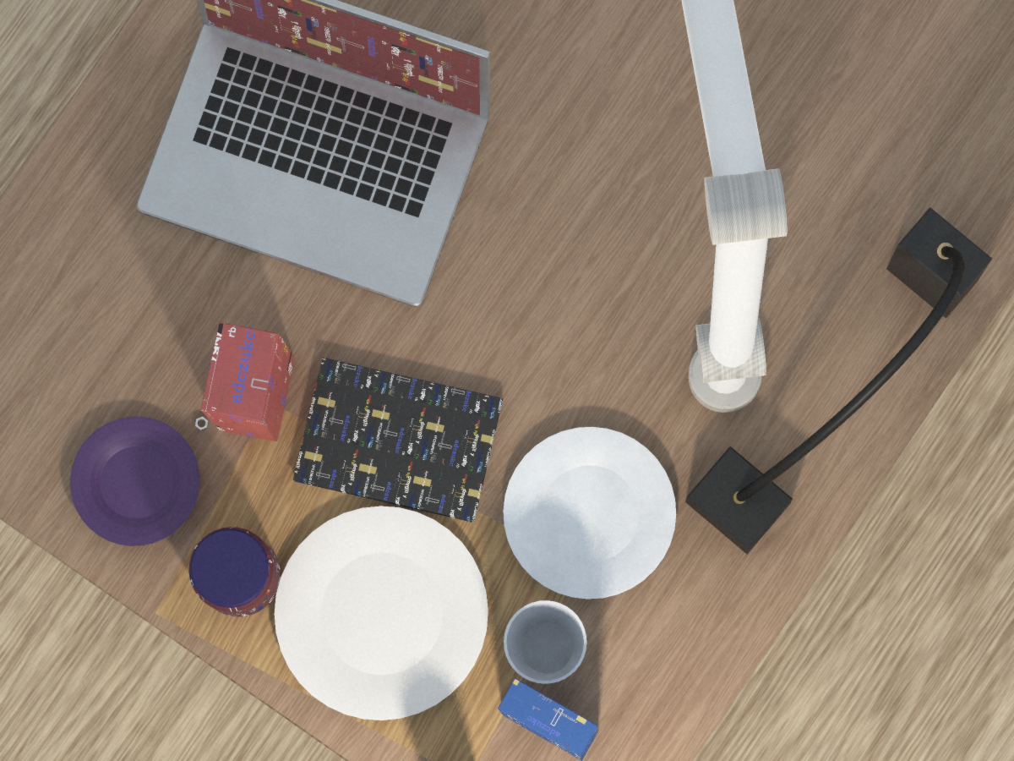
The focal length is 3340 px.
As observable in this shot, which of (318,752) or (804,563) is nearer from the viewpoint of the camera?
(804,563)

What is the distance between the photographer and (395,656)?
3.577 metres

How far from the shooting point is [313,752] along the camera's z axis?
4.235m

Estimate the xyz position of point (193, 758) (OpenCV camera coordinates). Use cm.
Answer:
(-39.8, 48.1, 423.9)

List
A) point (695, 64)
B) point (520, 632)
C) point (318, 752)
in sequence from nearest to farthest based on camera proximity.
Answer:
point (695, 64)
point (520, 632)
point (318, 752)

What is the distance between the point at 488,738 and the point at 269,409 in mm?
425

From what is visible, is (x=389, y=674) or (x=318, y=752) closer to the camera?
(x=389, y=674)

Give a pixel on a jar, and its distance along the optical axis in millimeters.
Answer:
[234,572], 3496 millimeters

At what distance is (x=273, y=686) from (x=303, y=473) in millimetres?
231

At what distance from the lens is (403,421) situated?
11.813ft

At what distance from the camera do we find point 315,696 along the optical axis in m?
3.560

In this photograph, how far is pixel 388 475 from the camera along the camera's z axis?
3593mm

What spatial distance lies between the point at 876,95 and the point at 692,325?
1.069 feet

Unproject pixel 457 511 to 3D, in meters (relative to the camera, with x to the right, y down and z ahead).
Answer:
(-0.053, 0.140, 3.585)

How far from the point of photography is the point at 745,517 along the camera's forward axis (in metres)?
3.534

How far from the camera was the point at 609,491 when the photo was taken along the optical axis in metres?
3.595

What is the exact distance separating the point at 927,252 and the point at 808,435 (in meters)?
0.256

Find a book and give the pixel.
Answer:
(398,440)

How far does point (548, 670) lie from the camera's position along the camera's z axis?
3.570 m
